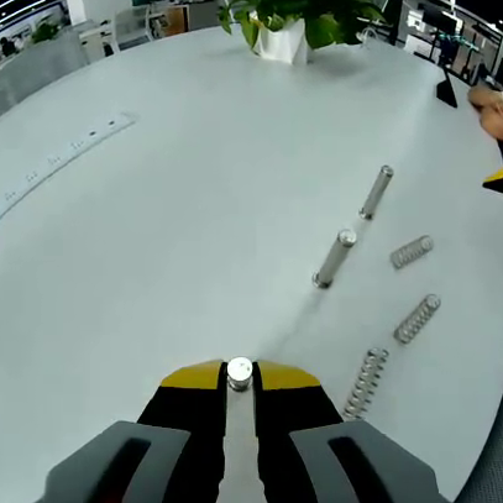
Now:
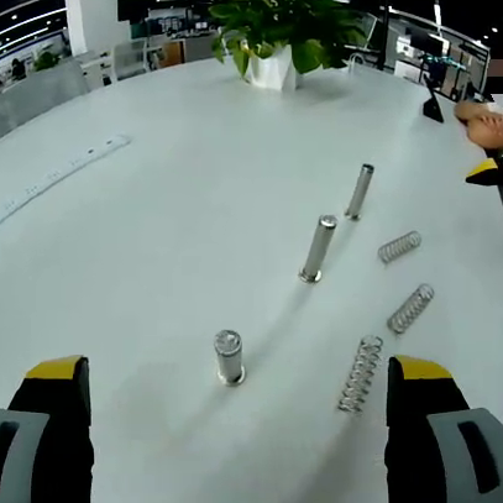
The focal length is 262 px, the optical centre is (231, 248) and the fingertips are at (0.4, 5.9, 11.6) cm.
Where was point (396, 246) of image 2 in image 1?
[408, 251]
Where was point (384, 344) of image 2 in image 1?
[390, 355]
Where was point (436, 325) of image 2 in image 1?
[440, 336]
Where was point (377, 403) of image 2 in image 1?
[377, 412]
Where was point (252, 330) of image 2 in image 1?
[263, 337]
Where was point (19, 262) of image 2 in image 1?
[23, 260]
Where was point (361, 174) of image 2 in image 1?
[379, 177]
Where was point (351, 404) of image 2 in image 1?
[355, 413]
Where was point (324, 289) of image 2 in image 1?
[335, 295]
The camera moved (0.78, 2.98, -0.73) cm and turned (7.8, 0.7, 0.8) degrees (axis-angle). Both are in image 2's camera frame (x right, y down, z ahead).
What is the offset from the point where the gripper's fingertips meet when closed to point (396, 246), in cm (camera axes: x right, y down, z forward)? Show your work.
Match in image 1: (408, 251)
Lens distortion: significant, but it mostly cancels in the depth
With the camera's turn undone = (408, 251) rotated by (-7.8, -0.7, -0.8) degrees = (405, 284)
Parallax in y = 284 − 246 = 38 px
Pixels from centre = 284 − 248 = 36 px
Depth = (focal length × move down − pixels from centre × move ahead) ÷ parallax = (262 × 2.98 − 36 × (-0.73)) ÷ 38 = (780.76 − (-26.28)) ÷ 38 = 807.04 ÷ 38 = 21.2 cm
Right of the camera ≈ 15.5 cm
Down from the camera ≈ -0.2 cm
From the fingertips = (right, down, depth) − fingertips = (15.5, -0.2, 21.2) − (0.4, 5.9, 11.6) = (15.1, -6.1, 9.6) cm
Would the fingertips close on that exact spot? no
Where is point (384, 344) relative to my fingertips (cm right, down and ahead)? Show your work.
Match in image 1: (390, 355)
Lens distortion: too large to triangulate
Depth by eye ≈ 15.6 cm
Right of the camera ≈ 11.0 cm
Down from the camera ≈ 6.9 cm
From the fingertips = (right, down, depth) − fingertips = (11.0, 6.9, 15.6) − (0.4, 5.9, 11.6) = (10.6, 1.0, 4.0) cm
Would the fingertips close on that exact spot? no
